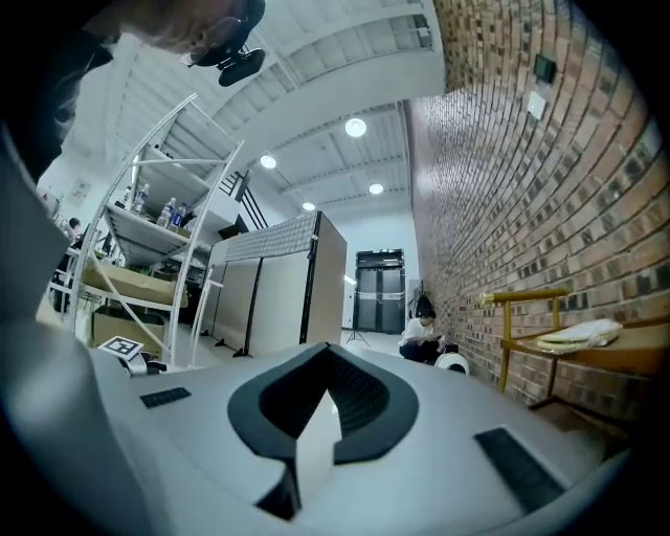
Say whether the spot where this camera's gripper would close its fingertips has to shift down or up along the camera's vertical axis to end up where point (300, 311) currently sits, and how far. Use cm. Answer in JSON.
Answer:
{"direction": "down", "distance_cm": 37.9}

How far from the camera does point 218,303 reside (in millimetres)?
2236

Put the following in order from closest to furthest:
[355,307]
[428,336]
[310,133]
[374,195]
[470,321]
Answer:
[470,321] → [428,336] → [310,133] → [355,307] → [374,195]

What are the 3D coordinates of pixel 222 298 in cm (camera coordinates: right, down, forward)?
(-170.1, 53.2, 221.6)

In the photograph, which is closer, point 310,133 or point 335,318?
point 335,318

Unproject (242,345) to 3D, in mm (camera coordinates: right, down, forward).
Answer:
(-1099, 1019, 1729)

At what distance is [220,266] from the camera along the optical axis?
2534mm

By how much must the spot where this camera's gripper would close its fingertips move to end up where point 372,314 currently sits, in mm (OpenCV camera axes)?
(1526, 1690, 5264)

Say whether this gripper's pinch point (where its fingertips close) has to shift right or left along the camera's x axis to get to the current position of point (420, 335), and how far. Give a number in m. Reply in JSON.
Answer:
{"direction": "right", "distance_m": 1.206}

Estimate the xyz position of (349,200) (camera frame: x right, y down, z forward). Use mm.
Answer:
(939, -3095, 7157)

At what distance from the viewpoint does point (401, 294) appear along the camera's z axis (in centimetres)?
516.6

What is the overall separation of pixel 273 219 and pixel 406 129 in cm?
547.9

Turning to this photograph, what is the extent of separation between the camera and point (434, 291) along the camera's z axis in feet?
8.67

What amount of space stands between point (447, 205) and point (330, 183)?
533.4 centimetres

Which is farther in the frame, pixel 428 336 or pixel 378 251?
pixel 378 251

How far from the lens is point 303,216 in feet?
5.97

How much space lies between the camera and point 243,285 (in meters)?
2.05

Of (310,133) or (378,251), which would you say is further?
(378,251)

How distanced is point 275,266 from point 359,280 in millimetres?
4510

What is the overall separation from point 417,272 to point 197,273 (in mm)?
6744

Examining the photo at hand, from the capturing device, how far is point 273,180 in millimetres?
6042

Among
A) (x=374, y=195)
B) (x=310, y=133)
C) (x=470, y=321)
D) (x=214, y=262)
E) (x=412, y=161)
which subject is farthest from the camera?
(x=374, y=195)

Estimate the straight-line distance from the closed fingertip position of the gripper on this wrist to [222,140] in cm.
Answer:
155.9

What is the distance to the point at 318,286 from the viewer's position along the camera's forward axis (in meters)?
1.61

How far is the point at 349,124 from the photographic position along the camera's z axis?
304.8 centimetres

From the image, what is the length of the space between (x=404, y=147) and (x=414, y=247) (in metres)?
3.39

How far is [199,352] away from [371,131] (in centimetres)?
623.7
